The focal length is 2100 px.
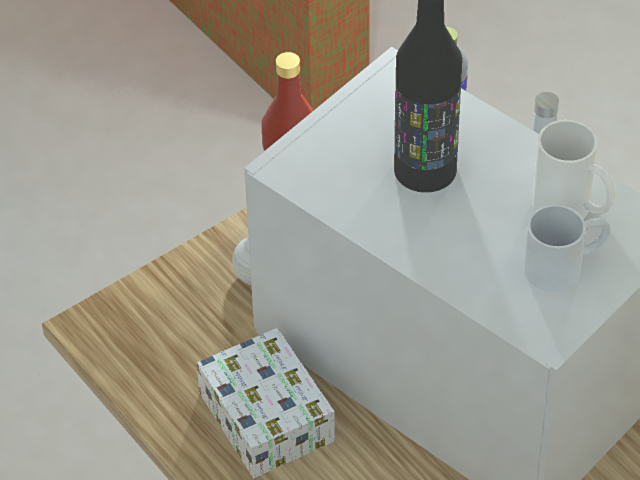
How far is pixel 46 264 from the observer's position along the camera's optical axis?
160.63 inches

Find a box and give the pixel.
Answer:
(266, 402)

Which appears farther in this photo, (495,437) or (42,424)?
(42,424)

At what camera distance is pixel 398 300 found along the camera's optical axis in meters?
2.472

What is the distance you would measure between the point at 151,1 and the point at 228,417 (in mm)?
2102

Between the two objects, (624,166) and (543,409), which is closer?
(543,409)

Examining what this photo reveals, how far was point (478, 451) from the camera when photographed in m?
2.556

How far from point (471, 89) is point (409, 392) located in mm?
1870

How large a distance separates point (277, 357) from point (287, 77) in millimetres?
357

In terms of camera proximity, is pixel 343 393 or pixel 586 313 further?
pixel 343 393

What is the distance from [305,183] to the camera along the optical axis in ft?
8.285

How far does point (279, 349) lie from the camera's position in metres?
2.669

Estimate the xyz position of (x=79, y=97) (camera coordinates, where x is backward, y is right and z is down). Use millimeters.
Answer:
(-4378, -501, -297)

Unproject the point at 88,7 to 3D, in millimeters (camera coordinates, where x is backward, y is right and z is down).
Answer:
(-4558, -502, -505)

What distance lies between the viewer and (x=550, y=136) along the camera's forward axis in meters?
2.446

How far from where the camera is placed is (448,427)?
2.572m

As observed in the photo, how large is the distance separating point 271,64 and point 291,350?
66.80 inches

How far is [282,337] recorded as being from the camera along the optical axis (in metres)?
2.682
